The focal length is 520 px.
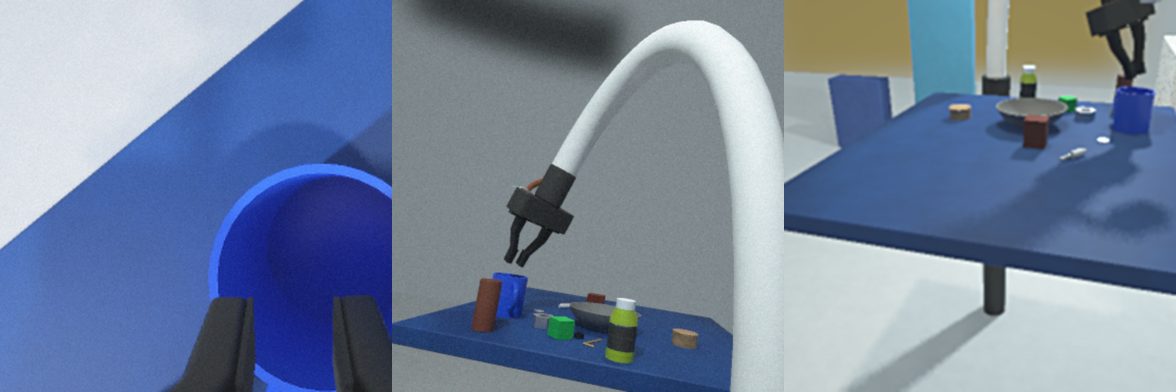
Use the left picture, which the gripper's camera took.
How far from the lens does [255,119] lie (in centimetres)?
24.9

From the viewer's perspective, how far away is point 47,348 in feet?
0.948

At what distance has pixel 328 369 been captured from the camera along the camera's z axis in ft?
0.589

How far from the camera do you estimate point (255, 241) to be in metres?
0.220

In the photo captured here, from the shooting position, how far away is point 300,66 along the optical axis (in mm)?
241

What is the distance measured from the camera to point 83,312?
28.2 centimetres
